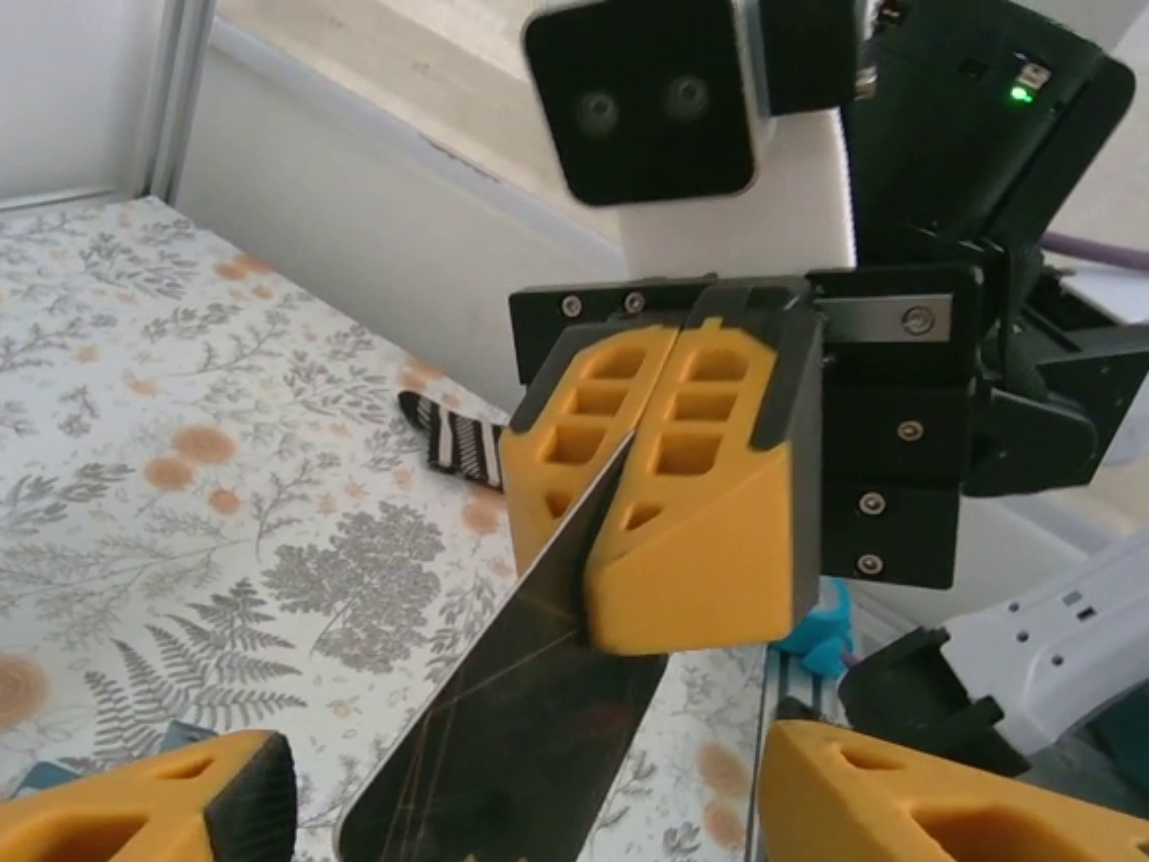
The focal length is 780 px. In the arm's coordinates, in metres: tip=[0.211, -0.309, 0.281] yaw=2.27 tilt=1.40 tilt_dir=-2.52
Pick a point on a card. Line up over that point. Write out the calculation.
Card: at (461, 841)
Spot straight below the gripper: (482, 821)
Gap right in the picture ≈ -0.003 m
Gap up in the picture ≈ -0.002 m
Picture right, in the arm's axes = (cos(yaw), sin(yaw)) = (cos(2.27), sin(2.27)) = (-0.644, 0.765)
Picture up, in the arm's axes = (-sin(yaw), cos(yaw)) = (-0.765, -0.644)
Move = gap right × picture right + gap up × picture up = -0.003 × (-0.644, 0.765) + (-0.002) × (-0.765, -0.644) = (0.003, -0.001) m
New position = tip + move = (0.211, -0.309) + (0.003, -0.001) = (0.214, -0.310) m
Distance to move = √(0.003² + (-0.001)²) = 0.003 m
Lined up already (within 0.02 m)? 0.003 < 0.02, so yes
